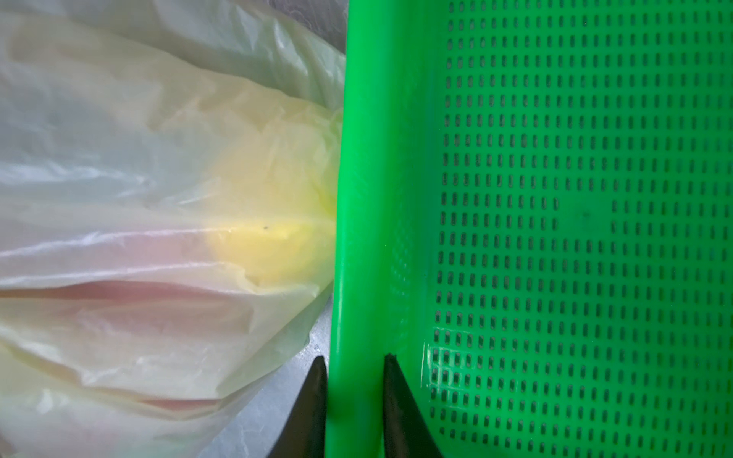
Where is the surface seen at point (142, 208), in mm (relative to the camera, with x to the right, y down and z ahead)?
(-62, -3, 73)

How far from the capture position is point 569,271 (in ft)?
0.515

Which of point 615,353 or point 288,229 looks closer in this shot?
point 288,229

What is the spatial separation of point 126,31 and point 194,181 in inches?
1.72

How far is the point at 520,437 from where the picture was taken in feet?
0.516

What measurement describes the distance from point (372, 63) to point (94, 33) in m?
0.073

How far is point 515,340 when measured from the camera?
0.162 meters

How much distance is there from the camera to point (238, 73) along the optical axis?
96 mm

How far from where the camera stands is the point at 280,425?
0.591 feet

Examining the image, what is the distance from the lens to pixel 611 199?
5.77 inches

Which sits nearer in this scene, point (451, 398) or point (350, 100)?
point (350, 100)

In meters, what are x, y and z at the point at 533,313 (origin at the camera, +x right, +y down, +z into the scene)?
(0.108, 0.053, 0.159)

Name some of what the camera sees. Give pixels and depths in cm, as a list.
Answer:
- basket [357,198]: 7.3 cm
- bag [138,178]: 7.0 cm
- yellow fruit [273,246]: 9.3 cm

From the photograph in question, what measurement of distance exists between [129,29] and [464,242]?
173mm

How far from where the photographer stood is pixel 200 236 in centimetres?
8.3

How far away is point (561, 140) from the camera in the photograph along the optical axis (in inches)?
5.91
